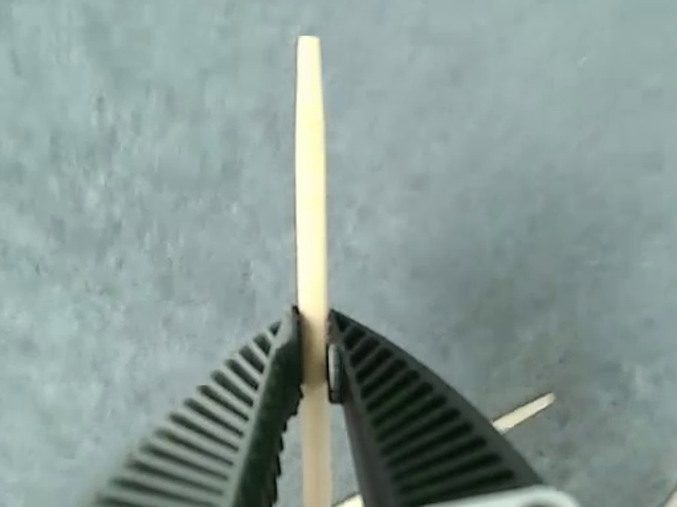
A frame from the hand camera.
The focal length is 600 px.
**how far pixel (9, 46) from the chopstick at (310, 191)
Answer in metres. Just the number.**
0.195

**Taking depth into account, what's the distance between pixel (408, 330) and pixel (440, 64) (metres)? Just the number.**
0.125

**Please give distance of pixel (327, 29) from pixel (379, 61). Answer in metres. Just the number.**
0.027

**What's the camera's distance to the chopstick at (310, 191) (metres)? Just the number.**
0.133

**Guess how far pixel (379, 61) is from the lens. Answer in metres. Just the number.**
0.276

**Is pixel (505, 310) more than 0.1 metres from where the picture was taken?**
yes

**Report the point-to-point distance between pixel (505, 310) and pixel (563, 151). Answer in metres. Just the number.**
0.082

